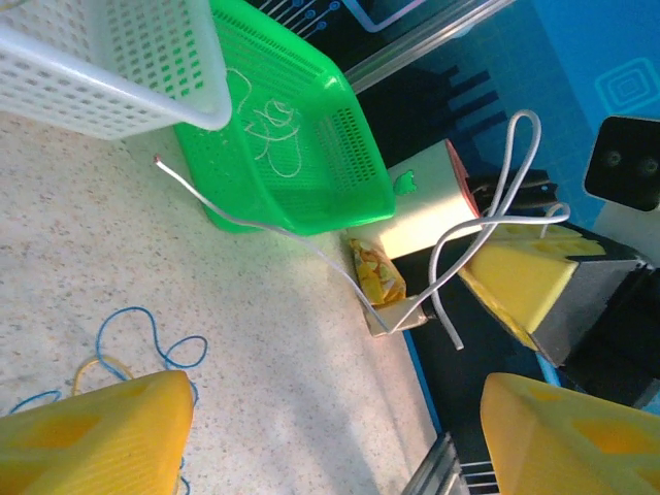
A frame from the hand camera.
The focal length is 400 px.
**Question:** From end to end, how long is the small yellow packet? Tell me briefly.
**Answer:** Probably 4.6 inches.

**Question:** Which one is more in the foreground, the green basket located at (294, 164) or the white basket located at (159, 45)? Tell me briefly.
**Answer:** Should be the white basket.

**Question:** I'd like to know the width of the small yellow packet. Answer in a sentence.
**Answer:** I'd put it at 2.5 inches.

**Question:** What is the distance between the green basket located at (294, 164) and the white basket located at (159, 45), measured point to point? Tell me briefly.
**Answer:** Around 10.9 inches.

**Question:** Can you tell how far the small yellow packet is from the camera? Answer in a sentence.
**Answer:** That's 24.1 inches.

